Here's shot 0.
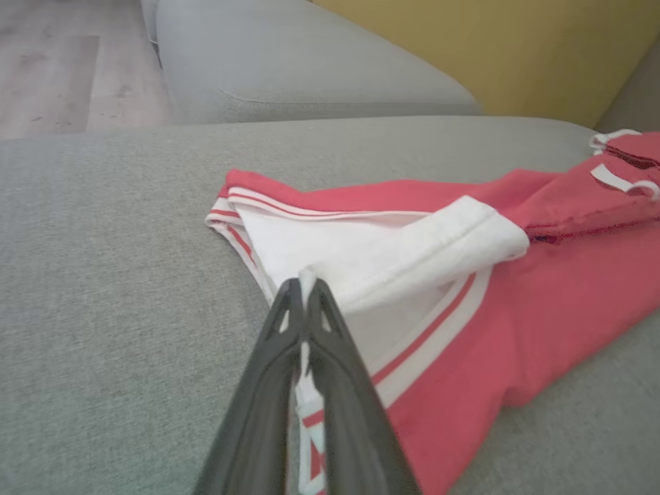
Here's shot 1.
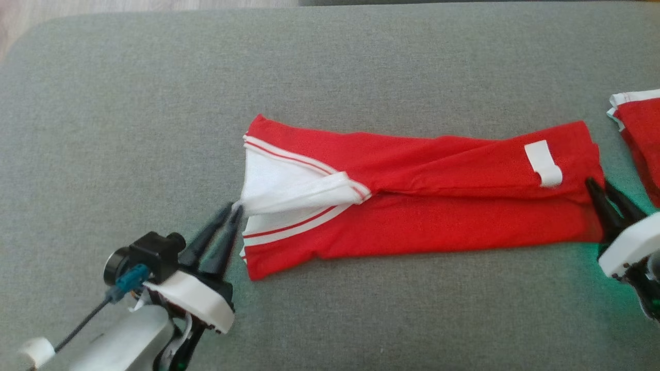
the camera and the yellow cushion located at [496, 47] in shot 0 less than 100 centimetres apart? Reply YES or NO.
YES

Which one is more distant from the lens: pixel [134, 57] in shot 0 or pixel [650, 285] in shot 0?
pixel [134, 57] in shot 0

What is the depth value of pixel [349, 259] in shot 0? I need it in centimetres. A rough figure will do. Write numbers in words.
fifteen centimetres

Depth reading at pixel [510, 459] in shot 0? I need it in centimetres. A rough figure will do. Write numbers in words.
fourteen centimetres

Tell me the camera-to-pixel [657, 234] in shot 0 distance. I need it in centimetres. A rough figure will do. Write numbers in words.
twenty-eight centimetres

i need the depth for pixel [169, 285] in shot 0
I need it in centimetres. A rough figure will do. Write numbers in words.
sixteen centimetres

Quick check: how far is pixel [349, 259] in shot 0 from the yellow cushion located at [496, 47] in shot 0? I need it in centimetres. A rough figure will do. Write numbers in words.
seventy-seven centimetres

